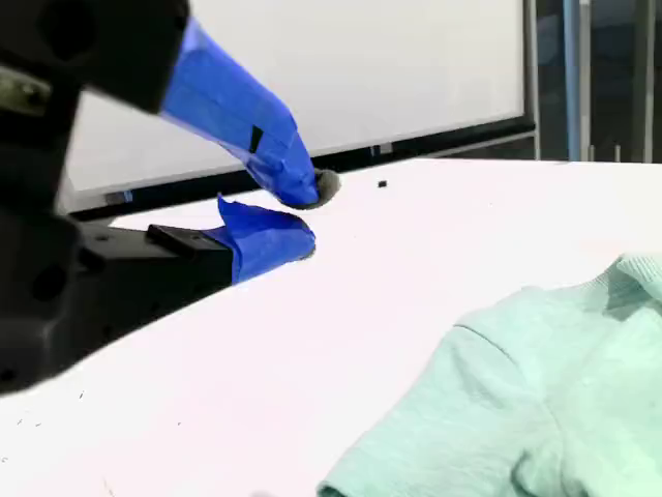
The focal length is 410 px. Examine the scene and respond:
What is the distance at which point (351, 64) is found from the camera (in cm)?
55.3

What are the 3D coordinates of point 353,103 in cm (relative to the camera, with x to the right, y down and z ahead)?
(2.7, -21.0, 56.5)

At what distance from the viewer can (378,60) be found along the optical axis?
563mm

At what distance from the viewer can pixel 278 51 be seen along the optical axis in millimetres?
520

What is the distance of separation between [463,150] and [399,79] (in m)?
0.153

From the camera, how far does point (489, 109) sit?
64.1 cm

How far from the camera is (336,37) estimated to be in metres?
0.539

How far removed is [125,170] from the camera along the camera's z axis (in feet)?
1.626

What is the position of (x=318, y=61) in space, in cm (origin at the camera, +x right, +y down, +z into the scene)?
(-2.1, -25.5, 53.8)

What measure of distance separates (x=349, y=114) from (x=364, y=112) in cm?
2.4

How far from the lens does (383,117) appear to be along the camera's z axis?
1.914 feet

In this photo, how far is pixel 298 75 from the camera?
1.753ft

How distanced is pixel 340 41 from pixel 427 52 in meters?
0.134

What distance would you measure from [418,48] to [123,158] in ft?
1.395

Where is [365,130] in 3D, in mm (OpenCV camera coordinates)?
(45, -175, 578)

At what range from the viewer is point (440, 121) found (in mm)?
616
